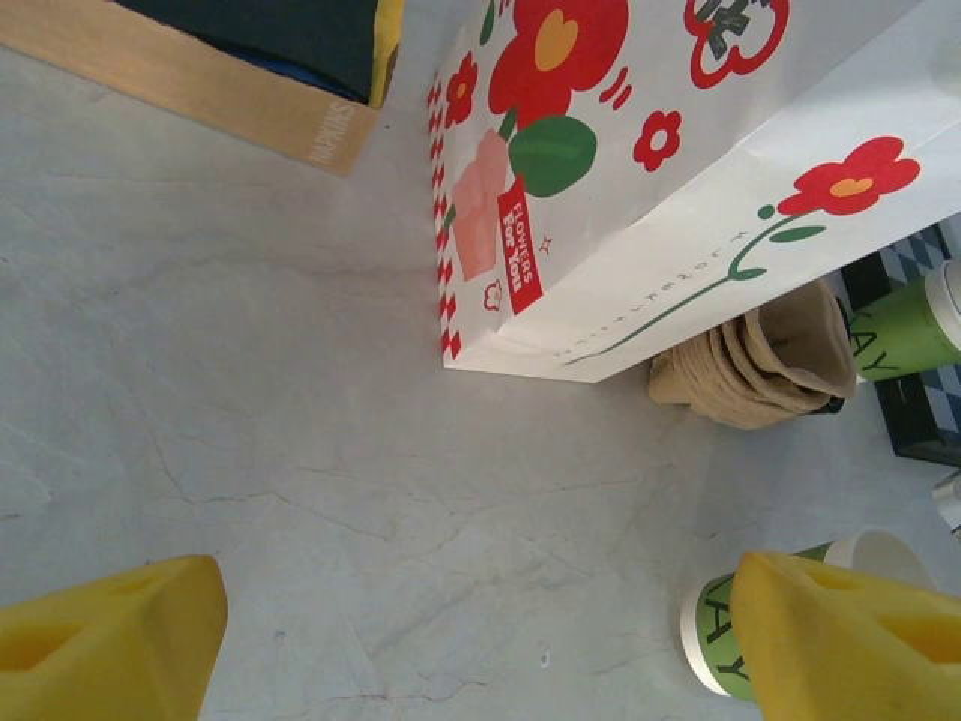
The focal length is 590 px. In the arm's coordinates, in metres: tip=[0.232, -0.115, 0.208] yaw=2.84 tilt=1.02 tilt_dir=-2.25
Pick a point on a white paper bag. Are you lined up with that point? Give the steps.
White paper bag: at (676, 165)
Spot straight below the gripper: (231, 627)
Offset right in the picture ≈ 0.084 m
Offset up in the picture ≈ 0.137 m
Picture right, in the arm's axes = (cos(yaw), sin(yaw)) = (cos(2.84), sin(2.84)) = (-0.955, 0.297)
Picture up, in the arm's axes = (-sin(yaw), cos(yaw)) = (-0.297, -0.955)
Move = offset right · picture right + offset up · picture up = 0.084 · (-0.955, 0.297) + 0.137 · (-0.297, -0.955) = (-0.121, -0.106) m
New position = tip + move = (0.232, -0.115) + (-0.121, -0.106) = (0.111, -0.221) m
Distance to move = √((-0.121)² + (-0.106)²) = 0.161 m
Lined up (within 0.02 m)? 0.161 ≥ 0.02, so no
